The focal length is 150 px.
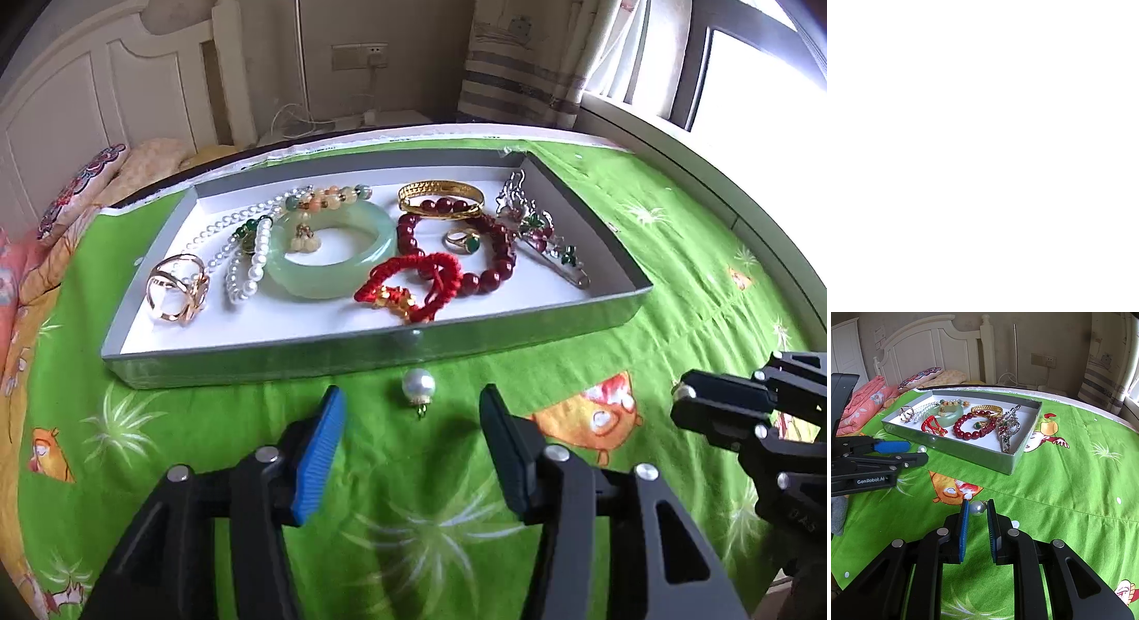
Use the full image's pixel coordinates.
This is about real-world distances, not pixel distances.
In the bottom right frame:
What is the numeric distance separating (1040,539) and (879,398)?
132.7cm

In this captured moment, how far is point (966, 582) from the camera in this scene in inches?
3.58

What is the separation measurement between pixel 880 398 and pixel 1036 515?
131.7cm

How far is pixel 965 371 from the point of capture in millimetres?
982

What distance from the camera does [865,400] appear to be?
2.447 feet

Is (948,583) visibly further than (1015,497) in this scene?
No

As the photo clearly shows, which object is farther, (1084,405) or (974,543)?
(1084,405)

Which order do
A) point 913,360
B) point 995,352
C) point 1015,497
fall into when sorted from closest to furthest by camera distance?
1. point 1015,497
2. point 995,352
3. point 913,360

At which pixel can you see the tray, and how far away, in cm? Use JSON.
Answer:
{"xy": [976, 455], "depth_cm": 17.0}

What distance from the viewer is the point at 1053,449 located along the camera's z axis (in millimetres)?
195

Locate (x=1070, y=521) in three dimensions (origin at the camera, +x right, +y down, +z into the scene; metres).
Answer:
(0.087, 0.054, 0.120)

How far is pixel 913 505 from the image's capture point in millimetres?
147

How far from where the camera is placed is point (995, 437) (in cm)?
21.7

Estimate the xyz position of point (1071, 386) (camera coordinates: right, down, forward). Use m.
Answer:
(0.617, -0.566, 0.788)

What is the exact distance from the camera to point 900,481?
0.560 feet

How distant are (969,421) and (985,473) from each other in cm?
12.8

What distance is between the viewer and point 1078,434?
22.0cm

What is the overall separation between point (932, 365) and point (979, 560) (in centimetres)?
141.4
